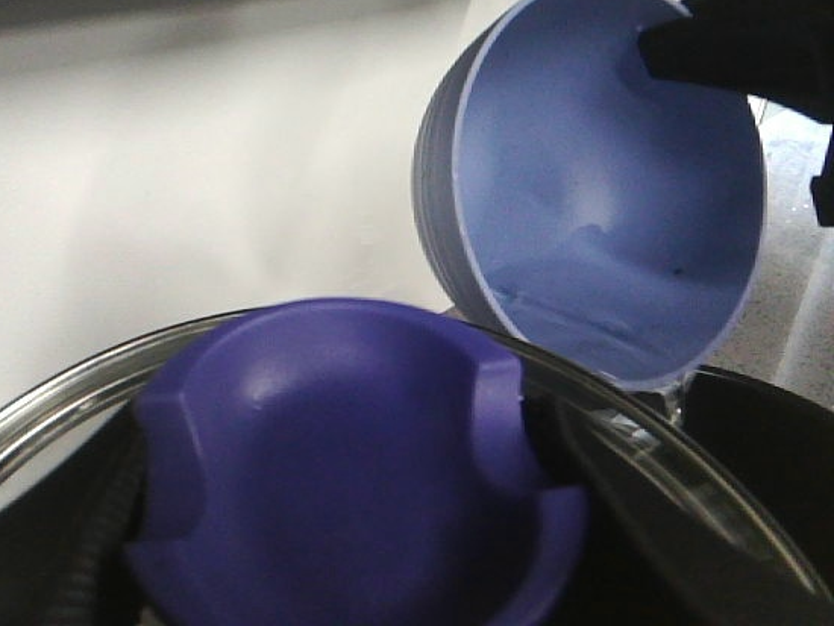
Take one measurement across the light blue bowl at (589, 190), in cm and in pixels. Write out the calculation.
True size ≈ 14.7 cm
Opposite edges: (434, 98), (759, 241)
Size in the image = √((759 − 434)² + (241 − 98)²) = 355 px
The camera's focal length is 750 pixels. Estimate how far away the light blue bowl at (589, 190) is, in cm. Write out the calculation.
Distance from the camera = focal length × true size / size in the image = 750 × 14.7 / 355 = 31.1 cm
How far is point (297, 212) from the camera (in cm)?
45.8
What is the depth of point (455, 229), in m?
0.258
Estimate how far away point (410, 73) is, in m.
0.484
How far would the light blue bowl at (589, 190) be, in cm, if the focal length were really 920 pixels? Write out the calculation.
Distance from the camera = focal length × true size / size in the image = 920 × 14.7 / 355 = 38.1 cm
